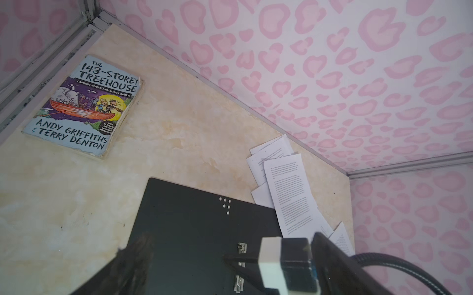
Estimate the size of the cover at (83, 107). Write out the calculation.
True size ≈ 19.4 cm
Edges: (62, 145), (108, 64)
Apparent size = √((108 - 62)² + (145 - 64)²) = 93 px
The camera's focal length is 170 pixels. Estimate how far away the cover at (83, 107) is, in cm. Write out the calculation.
Depth = focal length × true size / apparent size = 170 × 19.4 / 93 = 35.5 cm
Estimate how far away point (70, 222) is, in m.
0.298
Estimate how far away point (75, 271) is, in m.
0.284
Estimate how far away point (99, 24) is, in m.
0.434
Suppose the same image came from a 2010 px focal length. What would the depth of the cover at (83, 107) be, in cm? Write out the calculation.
Depth = focal length × true size / apparent size = 2010 × 19.4 / 93 = 419.3 cm
